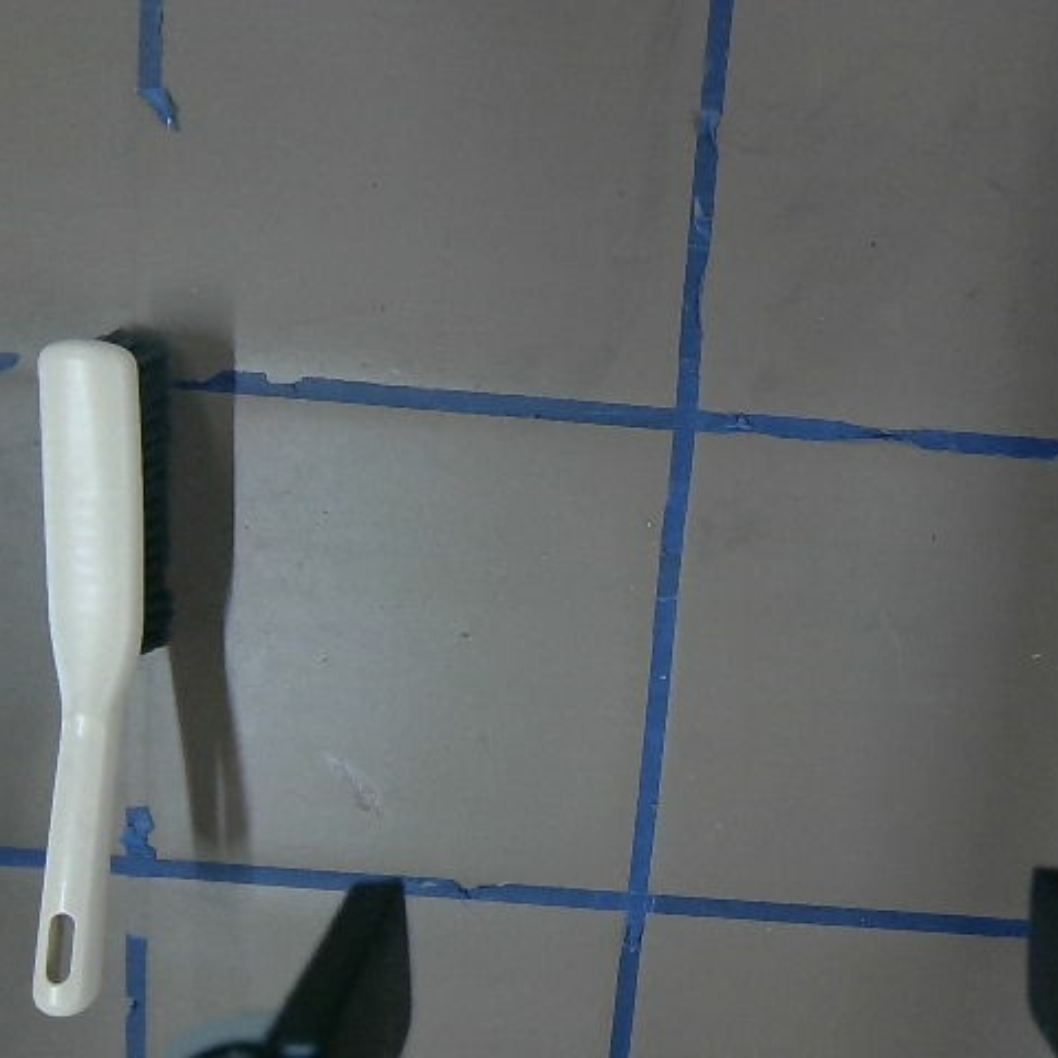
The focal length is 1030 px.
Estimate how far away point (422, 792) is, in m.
0.497
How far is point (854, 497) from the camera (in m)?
0.478
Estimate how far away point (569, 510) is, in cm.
47.7
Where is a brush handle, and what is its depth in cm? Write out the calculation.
Position in the image: (89, 391)
Opposite edges: (85, 1008), (93, 343)
Apparent size = √((93 − 85)² + (1008 − 343)²) = 665 px
Real size ≈ 27.0 cm
Distance from the camera = focal length × real size ÷ apparent size = 1030 × 27.0 ÷ 665 = 41.8 cm
